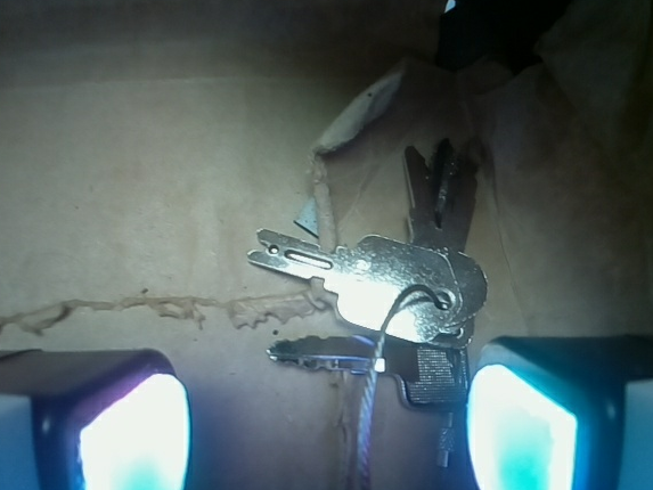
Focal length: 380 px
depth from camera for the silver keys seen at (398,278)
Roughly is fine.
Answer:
That's 4 in.
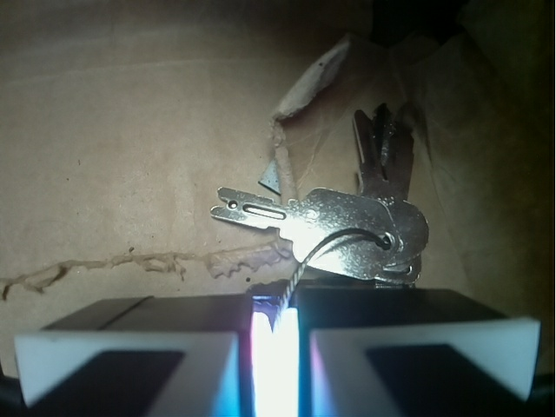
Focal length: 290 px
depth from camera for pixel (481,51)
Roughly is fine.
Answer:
That's 3 in.
